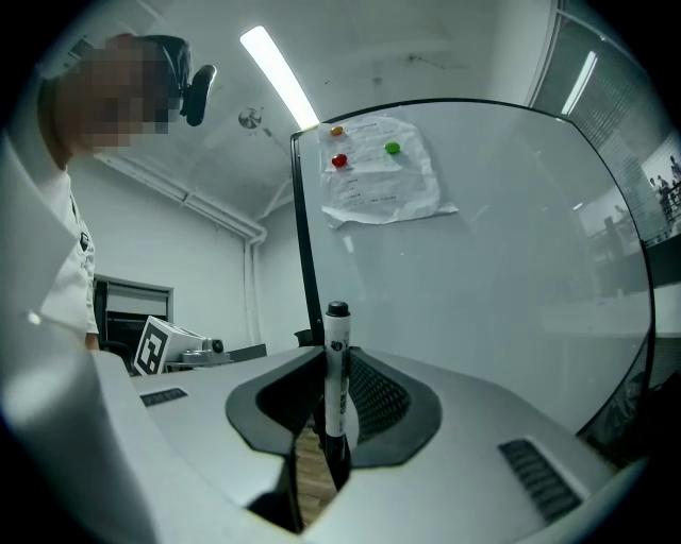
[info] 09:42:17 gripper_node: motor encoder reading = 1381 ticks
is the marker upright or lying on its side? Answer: the marker is upright.
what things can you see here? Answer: there's a marker held in a gripper, a whiteboard with a crumpled sheet of paper and some round magnets, a person in a white top, a white box with a black pattern, pipes and a ceiling light.
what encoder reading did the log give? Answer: 1381 ticks
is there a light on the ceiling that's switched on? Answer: yes, there's a long bright light on up there.
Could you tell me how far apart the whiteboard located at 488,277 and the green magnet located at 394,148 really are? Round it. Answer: around 27 centimeters
